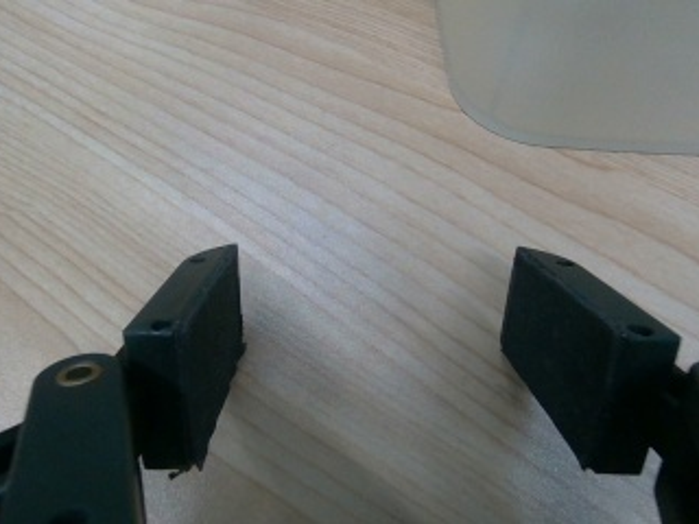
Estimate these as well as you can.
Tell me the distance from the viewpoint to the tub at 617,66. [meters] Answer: 0.142 meters
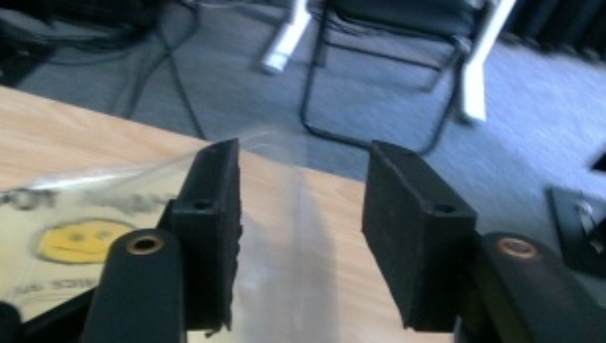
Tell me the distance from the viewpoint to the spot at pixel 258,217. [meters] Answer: 0.429 meters
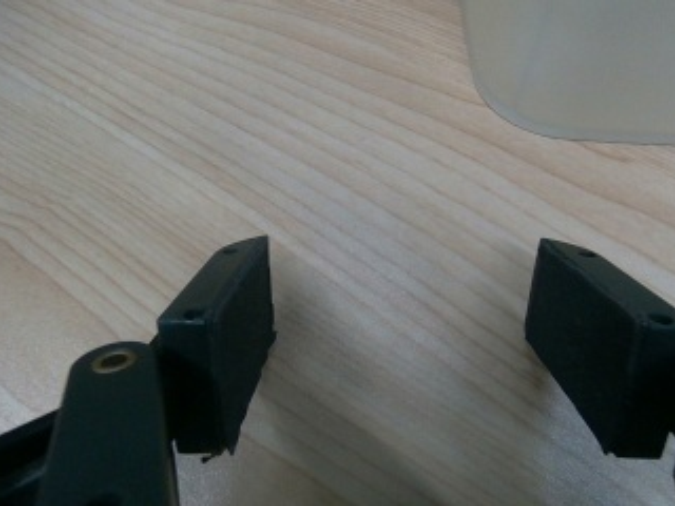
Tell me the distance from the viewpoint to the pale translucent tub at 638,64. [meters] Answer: 0.113 meters
